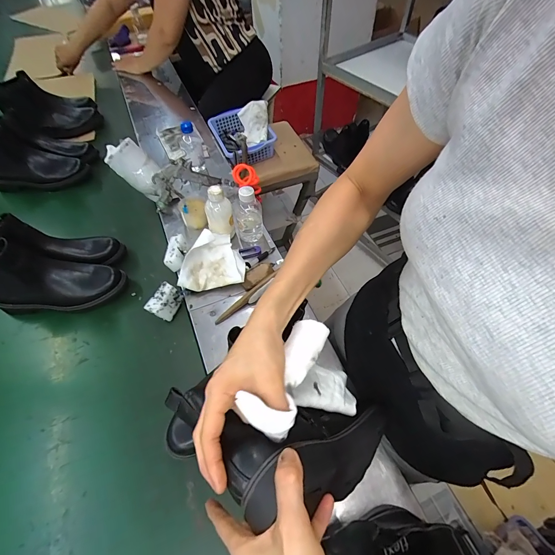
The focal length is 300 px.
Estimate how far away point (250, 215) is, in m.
0.641
